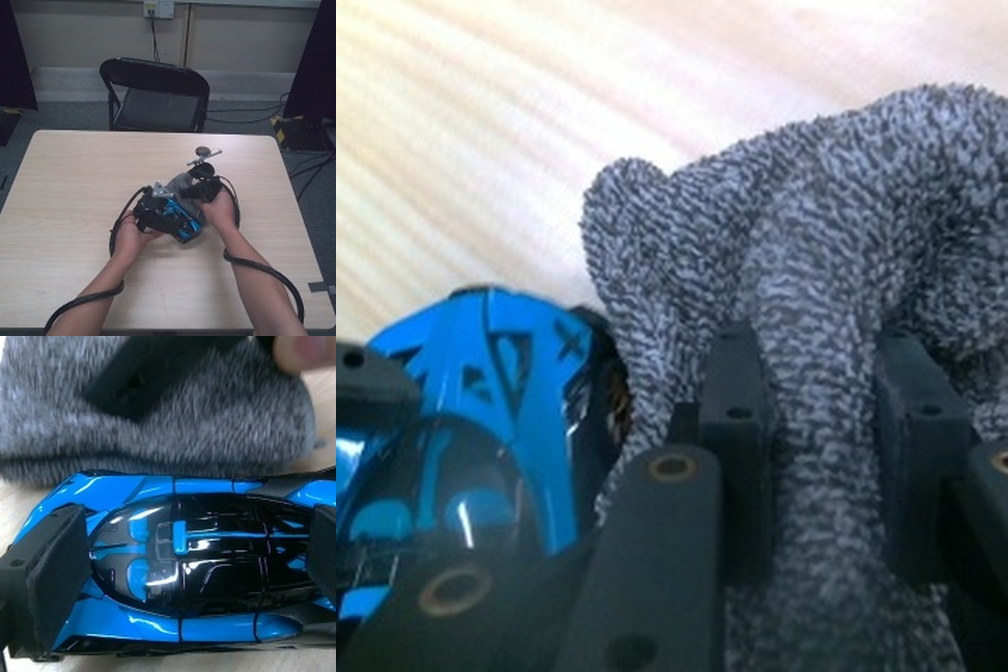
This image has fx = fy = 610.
Check whether point <433, 63> lies at a greater depth than the cloth @ <891, 251>. Return a boolean.
True
Check whether point <548, 389> lies at a greater depth than point <863, 440>. Return a boolean.
True
Check whether point <567, 46> lies at a greater depth than point <933, 507>. Return a boolean.
True
